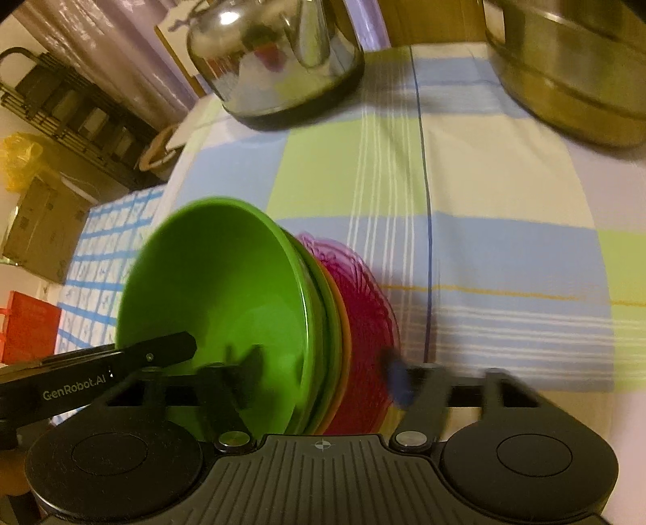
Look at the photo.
The distance between the lens and point (497, 224) is 232 mm.
Measured from the camera, point (233, 33) sits behind point (284, 315) by 79 mm.
The z-distance from the camera to point (210, 273) is 176 mm.
Of point (128, 154) and point (168, 77), the lower depth value goes to point (168, 77).
Along the camera's viewing axis, point (407, 98) is 329 mm out.
Point (497, 224) and point (168, 77) are 1796 mm apart.
